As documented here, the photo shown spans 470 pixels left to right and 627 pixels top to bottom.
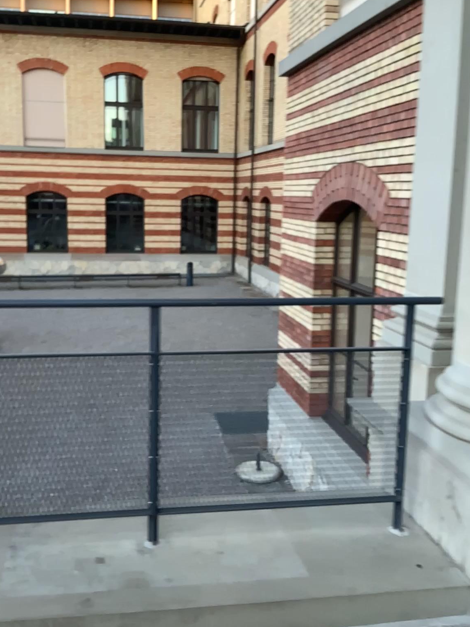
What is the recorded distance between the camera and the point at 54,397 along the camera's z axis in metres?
2.58

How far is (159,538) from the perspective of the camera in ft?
9.06

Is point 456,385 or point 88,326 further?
point 456,385

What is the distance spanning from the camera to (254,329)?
269 cm

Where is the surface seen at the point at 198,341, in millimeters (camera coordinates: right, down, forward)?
(-146, 115, 2667)

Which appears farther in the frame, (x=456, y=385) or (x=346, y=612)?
(x=456, y=385)

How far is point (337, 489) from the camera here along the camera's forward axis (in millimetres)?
2890

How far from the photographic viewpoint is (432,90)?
4.48 m

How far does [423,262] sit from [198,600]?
299 cm

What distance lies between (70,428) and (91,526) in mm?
504

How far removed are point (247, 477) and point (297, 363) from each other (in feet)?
1.71

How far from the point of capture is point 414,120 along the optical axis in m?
4.72

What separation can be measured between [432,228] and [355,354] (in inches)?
82.1

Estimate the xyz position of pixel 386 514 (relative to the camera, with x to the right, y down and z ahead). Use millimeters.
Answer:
(672, 892, 3005)

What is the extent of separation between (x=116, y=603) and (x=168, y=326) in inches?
40.0

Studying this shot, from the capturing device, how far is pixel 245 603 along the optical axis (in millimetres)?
2446

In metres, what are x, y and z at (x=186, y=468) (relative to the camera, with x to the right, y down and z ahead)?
(-0.20, 0.64, 2.75)

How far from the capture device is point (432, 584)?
255 cm

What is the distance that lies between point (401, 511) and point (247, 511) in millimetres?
678

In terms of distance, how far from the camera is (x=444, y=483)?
2846mm
